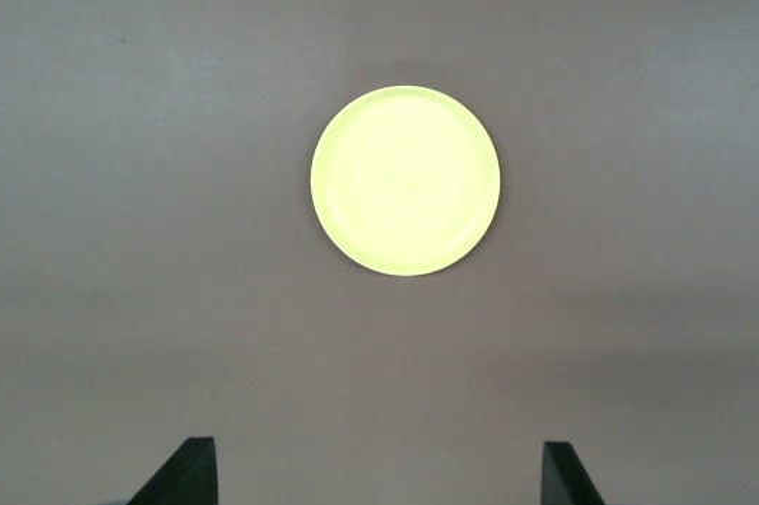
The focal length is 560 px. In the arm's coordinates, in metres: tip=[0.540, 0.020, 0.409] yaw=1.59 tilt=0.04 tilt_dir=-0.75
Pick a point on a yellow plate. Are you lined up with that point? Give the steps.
Yellow plate: pixel (404, 172)
Going straight down, the gripper lands at: (417, 256)
Offset right in the picture ≈ -0.012 m
Offset up in the picture ≈ 0.084 m
Picture right, in the arm's axes = (cos(yaw), sin(yaw)) = (cos(1.59), sin(1.59)) = (-0.019, 1.000)
Picture up, in the arm's axes = (-sin(yaw), cos(yaw)) = (-1.000, -0.019)
Move = offset right × picture right + offset up × picture up = -0.012 × (-0.019, 1.000) + 0.084 × (-1.000, -0.019) = (-0.084, -0.014) m
Target = tip + move = (0.540, 0.020) + (-0.084, -0.014) = (0.456, 0.006) m
Length of the move = √((-0.084)² + (-0.014)²) = 0.085 m
Lined up (within 0.02 m)? 0.085 ≥ 0.02, so no
